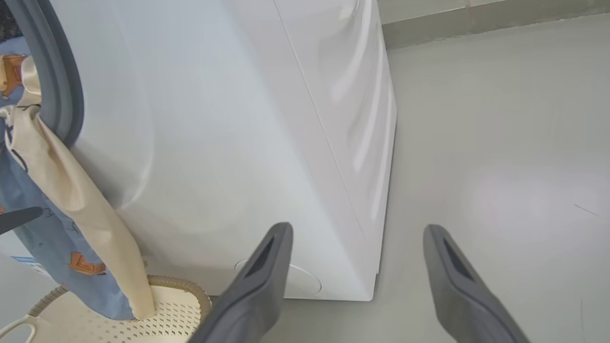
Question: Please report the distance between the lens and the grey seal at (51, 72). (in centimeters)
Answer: 25.4cm

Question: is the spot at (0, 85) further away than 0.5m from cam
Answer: No

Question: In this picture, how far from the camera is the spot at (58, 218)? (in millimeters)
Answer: 339mm

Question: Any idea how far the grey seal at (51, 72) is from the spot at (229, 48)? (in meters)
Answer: 0.157m

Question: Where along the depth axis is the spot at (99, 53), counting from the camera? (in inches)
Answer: 9.1in

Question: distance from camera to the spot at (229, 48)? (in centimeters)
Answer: 18.4cm

